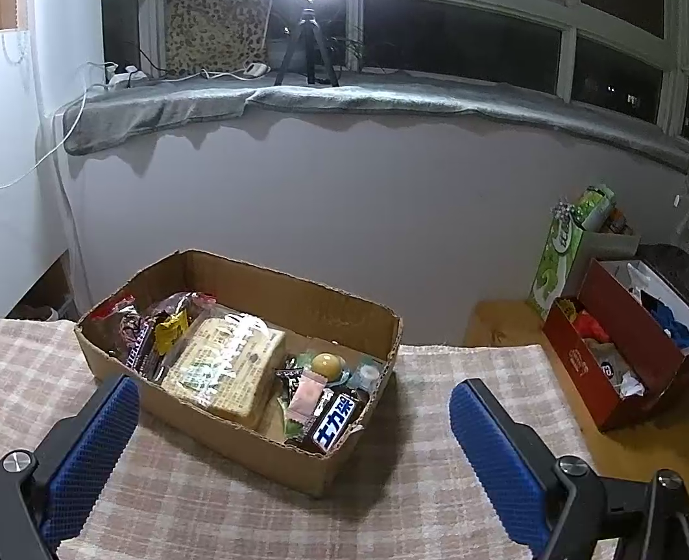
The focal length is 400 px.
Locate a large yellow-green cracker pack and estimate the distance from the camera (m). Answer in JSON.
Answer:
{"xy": [228, 368], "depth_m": 0.305}

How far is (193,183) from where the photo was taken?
0.72 metres

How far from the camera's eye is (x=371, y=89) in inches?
28.30

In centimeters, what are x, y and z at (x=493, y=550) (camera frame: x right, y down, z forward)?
(11.3, 19.1, 22.4)

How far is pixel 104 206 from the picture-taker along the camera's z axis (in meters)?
0.73

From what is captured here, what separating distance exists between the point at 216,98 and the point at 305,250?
0.34m

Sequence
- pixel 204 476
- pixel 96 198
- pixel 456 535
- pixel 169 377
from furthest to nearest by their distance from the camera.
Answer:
pixel 96 198 → pixel 169 377 → pixel 204 476 → pixel 456 535

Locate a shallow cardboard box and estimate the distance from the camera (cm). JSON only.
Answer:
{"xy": [225, 446], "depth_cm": 26.3}

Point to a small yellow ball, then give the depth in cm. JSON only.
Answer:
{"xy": [327, 363], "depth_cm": 34.2}

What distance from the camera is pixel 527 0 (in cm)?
114.7

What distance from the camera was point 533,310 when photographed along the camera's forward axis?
886mm

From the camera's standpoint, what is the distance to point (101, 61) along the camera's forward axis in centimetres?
78.7

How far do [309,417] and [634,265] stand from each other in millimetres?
805

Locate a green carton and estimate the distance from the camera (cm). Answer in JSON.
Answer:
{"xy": [572, 248], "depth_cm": 74.2}

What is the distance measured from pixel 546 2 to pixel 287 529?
175.9 centimetres

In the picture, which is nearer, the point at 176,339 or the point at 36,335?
the point at 176,339

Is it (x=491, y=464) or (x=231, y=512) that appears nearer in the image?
(x=491, y=464)

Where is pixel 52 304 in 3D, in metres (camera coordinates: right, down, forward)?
(-0.699, 0.064, 0.779)

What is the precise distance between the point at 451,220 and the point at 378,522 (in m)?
0.65

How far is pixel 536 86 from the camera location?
1.34 metres

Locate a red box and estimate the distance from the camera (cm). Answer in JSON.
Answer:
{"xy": [627, 352], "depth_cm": 62.0}

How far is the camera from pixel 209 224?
0.76 m
